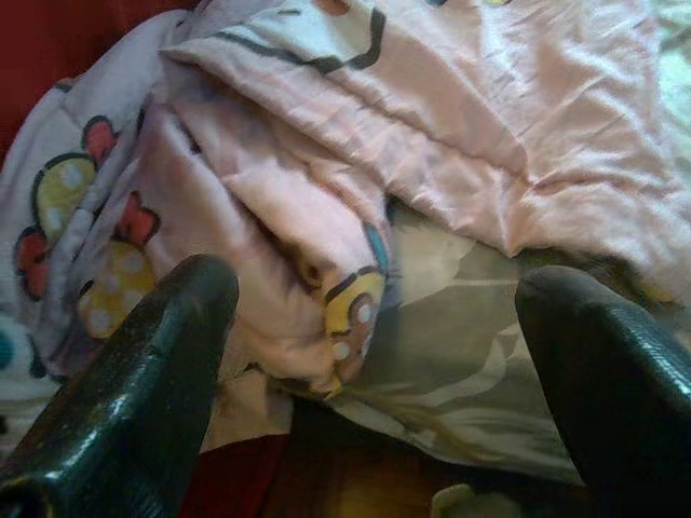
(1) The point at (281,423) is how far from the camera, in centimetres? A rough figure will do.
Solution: about 32 centimetres
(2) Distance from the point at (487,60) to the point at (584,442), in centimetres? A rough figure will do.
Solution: about 30 centimetres
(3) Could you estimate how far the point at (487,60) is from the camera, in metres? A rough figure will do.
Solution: about 0.31 metres
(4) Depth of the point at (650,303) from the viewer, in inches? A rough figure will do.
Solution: about 9 inches
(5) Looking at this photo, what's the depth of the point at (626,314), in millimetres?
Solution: about 69 millimetres
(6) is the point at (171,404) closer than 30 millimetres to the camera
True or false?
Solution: false
